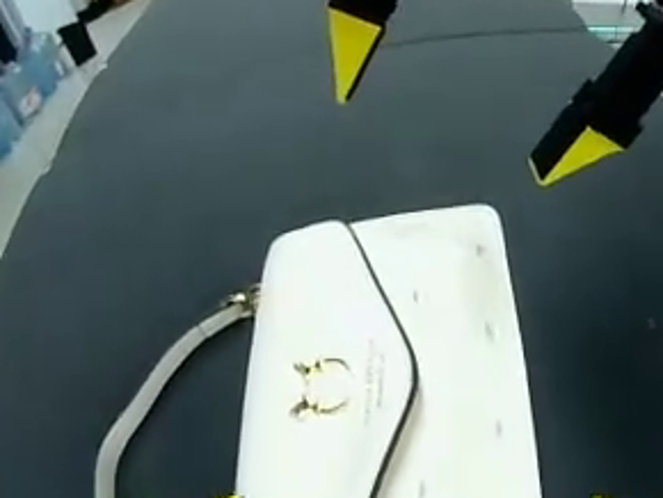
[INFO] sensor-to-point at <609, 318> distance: 0.255 m
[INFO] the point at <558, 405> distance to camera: 0.230 m
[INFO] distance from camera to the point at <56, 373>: 0.330 m
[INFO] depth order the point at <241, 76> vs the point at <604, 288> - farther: The point at <241, 76>
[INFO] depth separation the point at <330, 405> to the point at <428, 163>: 0.166 m
